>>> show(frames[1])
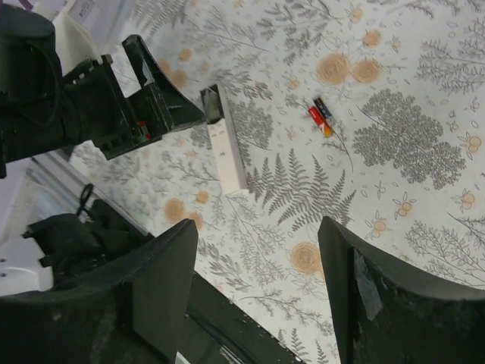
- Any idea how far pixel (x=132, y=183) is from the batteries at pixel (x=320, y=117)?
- 32.8 cm
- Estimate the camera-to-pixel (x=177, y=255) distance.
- 11.4 cm
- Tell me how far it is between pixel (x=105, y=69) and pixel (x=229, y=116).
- 17.9 cm
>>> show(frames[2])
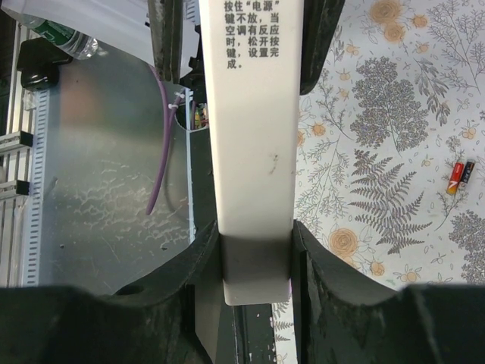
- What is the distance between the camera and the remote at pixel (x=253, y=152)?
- 10.8 cm
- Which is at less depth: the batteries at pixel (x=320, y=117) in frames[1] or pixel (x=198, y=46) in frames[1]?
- the batteries at pixel (x=320, y=117) in frames[1]
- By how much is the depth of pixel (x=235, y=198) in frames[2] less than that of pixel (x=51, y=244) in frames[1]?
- 30.3 cm
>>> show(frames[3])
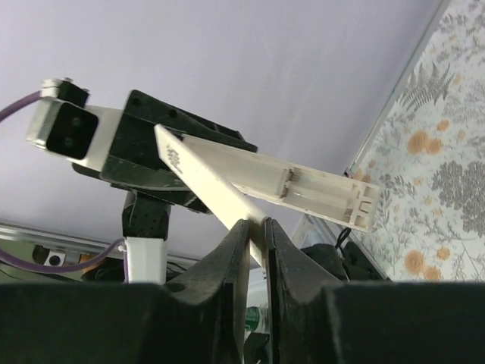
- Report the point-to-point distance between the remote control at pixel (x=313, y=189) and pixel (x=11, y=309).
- 18.8 cm
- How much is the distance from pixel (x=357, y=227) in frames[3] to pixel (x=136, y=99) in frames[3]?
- 20.2 cm
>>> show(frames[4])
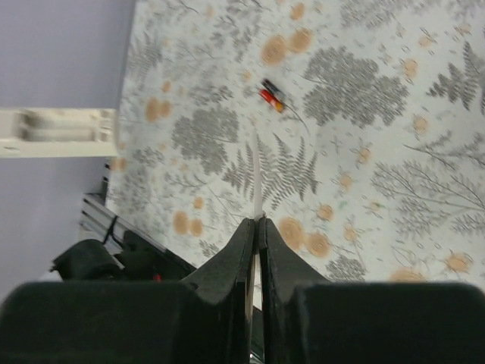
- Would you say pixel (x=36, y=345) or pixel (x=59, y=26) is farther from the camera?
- pixel (x=59, y=26)
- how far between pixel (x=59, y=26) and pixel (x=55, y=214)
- 40.2 cm
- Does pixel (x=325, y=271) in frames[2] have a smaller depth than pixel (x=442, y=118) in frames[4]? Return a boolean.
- true
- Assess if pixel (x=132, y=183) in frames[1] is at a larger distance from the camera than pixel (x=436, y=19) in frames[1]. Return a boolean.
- true
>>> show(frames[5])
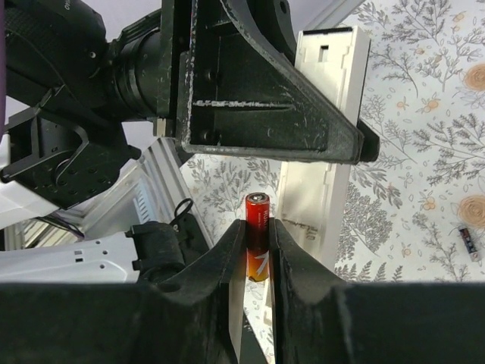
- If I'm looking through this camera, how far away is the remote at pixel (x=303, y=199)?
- 15.4 cm
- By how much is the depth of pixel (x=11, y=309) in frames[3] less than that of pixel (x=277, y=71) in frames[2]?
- 6.2 cm
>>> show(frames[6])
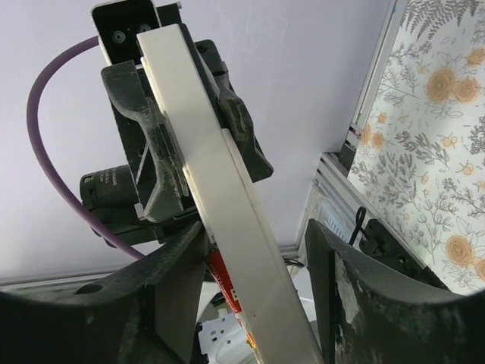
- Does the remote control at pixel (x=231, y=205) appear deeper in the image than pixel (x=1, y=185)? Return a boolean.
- false
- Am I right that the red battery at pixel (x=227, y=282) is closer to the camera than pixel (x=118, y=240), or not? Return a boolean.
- true
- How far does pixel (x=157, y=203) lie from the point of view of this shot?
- 16.0 cm
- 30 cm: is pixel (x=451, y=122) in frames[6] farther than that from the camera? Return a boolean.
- true
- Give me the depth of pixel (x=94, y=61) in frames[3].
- 64.5 cm
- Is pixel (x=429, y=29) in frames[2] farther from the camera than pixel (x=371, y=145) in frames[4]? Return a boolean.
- true
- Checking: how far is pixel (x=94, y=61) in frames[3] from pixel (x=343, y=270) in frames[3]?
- 60.6 cm
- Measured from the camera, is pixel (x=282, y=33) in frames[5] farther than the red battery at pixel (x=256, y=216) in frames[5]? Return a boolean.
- true
